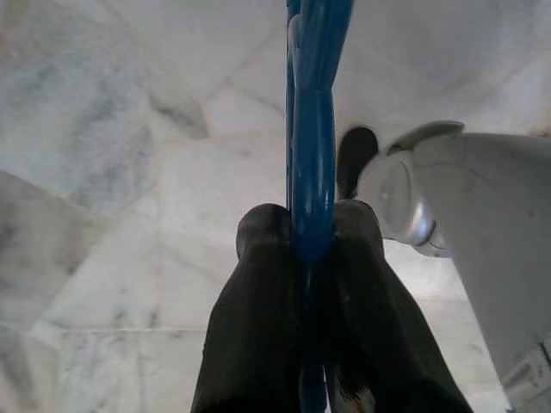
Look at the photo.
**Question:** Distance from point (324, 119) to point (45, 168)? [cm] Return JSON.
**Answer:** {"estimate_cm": 72.7}

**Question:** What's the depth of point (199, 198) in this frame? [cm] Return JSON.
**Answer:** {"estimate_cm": 64.5}

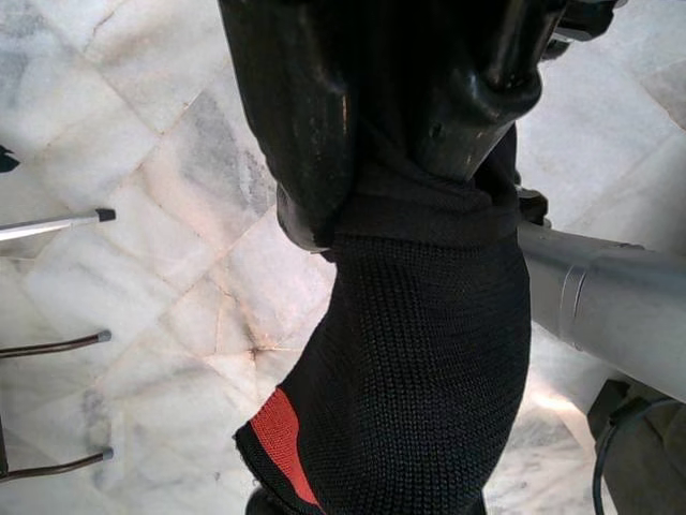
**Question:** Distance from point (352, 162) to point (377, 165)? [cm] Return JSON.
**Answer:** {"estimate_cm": 0.4}

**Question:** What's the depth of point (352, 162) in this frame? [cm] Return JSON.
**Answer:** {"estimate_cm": 6.3}

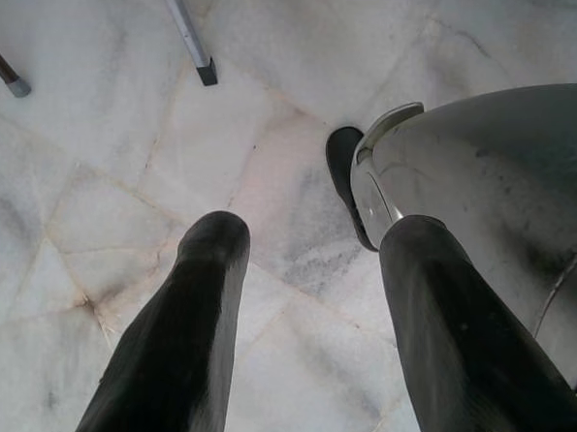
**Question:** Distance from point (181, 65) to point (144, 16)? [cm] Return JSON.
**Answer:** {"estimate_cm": 8.5}

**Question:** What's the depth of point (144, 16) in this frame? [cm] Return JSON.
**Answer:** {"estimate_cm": 55.7}

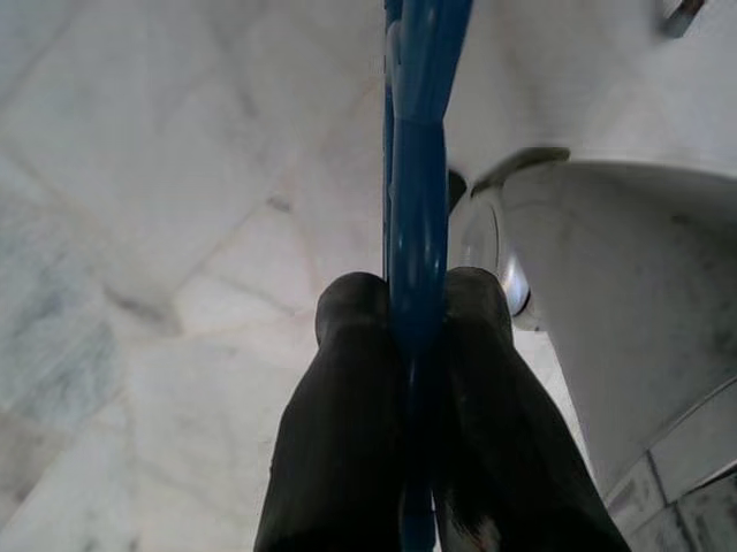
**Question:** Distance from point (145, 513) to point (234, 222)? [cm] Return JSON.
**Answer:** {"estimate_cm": 50.3}

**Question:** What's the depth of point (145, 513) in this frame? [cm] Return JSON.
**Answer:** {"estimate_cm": 73.9}

